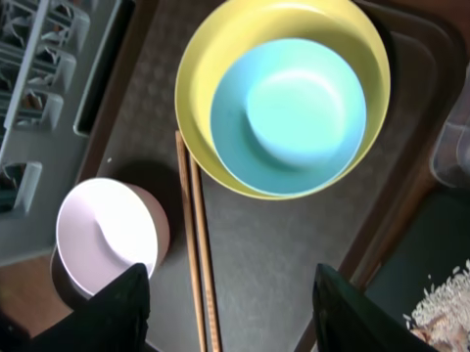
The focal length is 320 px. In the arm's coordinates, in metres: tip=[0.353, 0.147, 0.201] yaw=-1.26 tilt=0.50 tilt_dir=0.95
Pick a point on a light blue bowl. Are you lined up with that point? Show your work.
Light blue bowl: pixel (290, 115)
Going straight down, the gripper lands at: (298, 206)
Error right in the picture: about -0.007 m
Error up in the picture: about 0.082 m
Picture right, in the arm's axes = (cos(yaw), sin(yaw)) = (cos(-1.26), sin(-1.26)) = (0.306, -0.952)
Picture up, in the arm's axes = (-sin(yaw), cos(yaw)) = (0.952, 0.306)
Move = error right * picture right + error up * picture up = -0.007 * (0.306, -0.952) + 0.082 * (0.952, 0.306) = (0.076, 0.032) m
Target = tip + move = (0.353, 0.147) + (0.076, 0.032) = (0.429, 0.179) m
Distance to move = sqrt(0.076^2 + 0.032^2) = 0.082 m
Lined up (within 0.02 m)? 0.082 >= 0.02, so no
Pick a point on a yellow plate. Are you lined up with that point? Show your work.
Yellow plate: pixel (248, 22)
Going straight down, the gripper lands at: (298, 206)
Error right in the picture: about -0.046 m
Error up in the picture: about 0.167 m
Picture right, in the arm's axes = (cos(yaw), sin(yaw)) = (cos(-1.26), sin(-1.26)) = (0.306, -0.952)
Picture up, in the arm's axes = (-sin(yaw), cos(yaw)) = (0.952, 0.306)
Move = error right * picture right + error up * picture up = -0.046 * (0.306, -0.952) + 0.167 * (0.952, 0.306) = (0.145, 0.095) m
Target = tip + move = (0.353, 0.147) + (0.145, 0.095) = (0.498, 0.242) m
Distance to move = sqrt(0.145^2 + 0.095^2) = 0.173 m
Lined up (within 0.02 m)? 0.173 >= 0.02, so no
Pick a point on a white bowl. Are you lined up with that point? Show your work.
White bowl: pixel (111, 224)
Going straight down, the gripper lands at: (298, 206)
Error right in the picture: about -0.205 m
Error up in the picture: about -0.030 m
Picture right, in the arm's axes = (cos(yaw), sin(yaw)) = (cos(-1.26), sin(-1.26)) = (0.306, -0.952)
Picture up, in the arm's axes = (-sin(yaw), cos(yaw)) = (0.952, 0.306)
Move = error right * picture right + error up * picture up = -0.205 * (0.306, -0.952) + (-0.030) * (0.952, 0.306) = (-0.091, 0.186) m
Target = tip + move = (0.353, 0.147) + (-0.091, 0.186) = (0.262, 0.333) m
Distance to move = sqrt((-0.091)^2 + 0.186^2) = 0.207 m
Lined up (within 0.02 m)? 0.207 >= 0.02, so no
